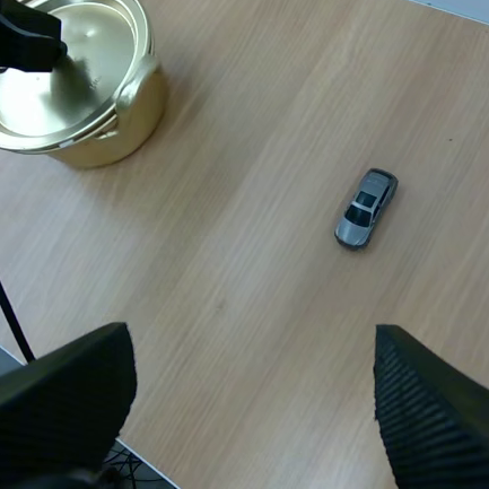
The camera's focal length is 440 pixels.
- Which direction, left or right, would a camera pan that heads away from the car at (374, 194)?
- Left.
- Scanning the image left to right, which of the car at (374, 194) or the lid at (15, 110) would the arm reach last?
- The car.
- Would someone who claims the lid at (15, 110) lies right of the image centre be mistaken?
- Yes.
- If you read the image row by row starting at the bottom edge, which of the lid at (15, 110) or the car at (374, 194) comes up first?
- The car.
